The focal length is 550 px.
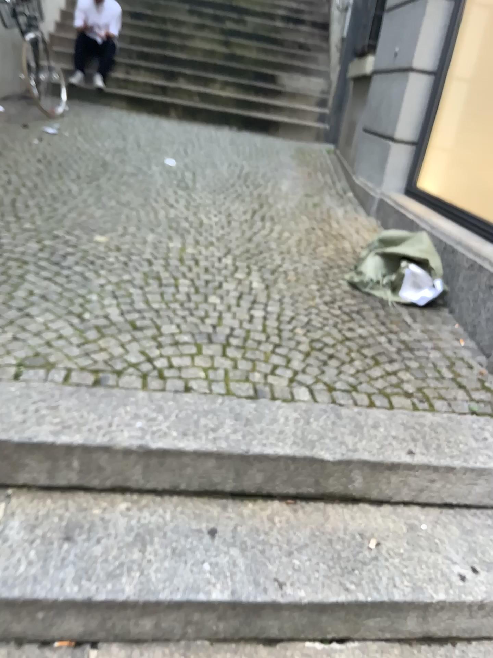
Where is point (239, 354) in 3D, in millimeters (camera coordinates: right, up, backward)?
(-22, -105, -1767)

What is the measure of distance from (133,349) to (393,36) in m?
3.08

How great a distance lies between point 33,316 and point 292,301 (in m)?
0.97

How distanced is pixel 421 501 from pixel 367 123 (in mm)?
2935

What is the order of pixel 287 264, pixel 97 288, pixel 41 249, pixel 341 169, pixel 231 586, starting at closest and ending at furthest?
pixel 231 586 < pixel 97 288 < pixel 41 249 < pixel 287 264 < pixel 341 169

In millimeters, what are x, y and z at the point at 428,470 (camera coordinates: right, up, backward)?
(479, -388, -1450)

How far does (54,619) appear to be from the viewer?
1133 mm

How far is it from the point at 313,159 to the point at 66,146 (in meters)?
1.90

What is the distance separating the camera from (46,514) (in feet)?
4.14

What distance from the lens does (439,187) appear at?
140 inches

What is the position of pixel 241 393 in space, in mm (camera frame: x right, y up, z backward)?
(-12, -206, -1599)

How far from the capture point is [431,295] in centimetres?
229

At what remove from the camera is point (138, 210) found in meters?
2.92

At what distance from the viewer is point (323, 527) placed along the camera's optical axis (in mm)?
1367

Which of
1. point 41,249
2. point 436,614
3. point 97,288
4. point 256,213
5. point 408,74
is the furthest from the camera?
point 408,74

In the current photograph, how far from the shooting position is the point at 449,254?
2445 mm

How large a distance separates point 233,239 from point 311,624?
1925 millimetres

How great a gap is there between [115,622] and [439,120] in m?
3.24

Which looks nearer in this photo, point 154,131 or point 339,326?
point 339,326

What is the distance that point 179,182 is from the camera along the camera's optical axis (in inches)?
137

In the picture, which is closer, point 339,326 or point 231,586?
point 231,586

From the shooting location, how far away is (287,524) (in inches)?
53.4

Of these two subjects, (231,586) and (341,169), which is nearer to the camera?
(231,586)
